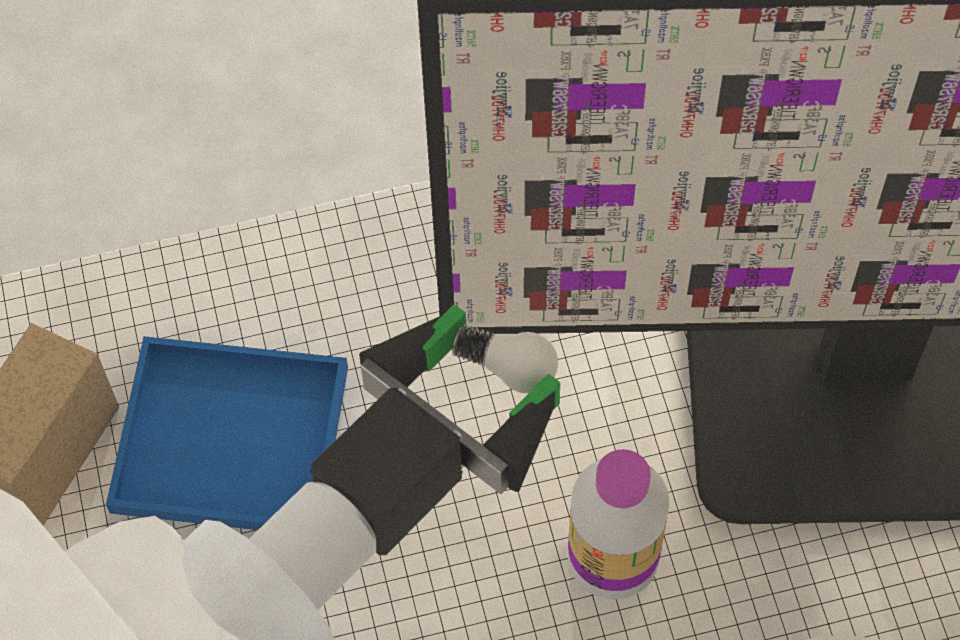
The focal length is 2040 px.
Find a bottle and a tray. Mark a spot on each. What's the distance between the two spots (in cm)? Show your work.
Bottle: at (617, 525), depth: about 113.3 cm
Tray: at (223, 431), depth: about 127.1 cm
Difference across the image: about 24.1 cm
Depth difference = 127.1 - 113.3 = 13.8 cm
Straight-line distance = sqrt(difference across the image^2 + depth difference^2) = sqrt(24.1^2 + 13.8^2) = 27.8 cm
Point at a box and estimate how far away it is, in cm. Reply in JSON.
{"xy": [49, 416], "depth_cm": 119.4}
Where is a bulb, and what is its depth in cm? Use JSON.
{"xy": [508, 355], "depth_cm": 95.1}
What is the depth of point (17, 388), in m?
1.20
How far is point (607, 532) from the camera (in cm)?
113.7
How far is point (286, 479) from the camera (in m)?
1.25
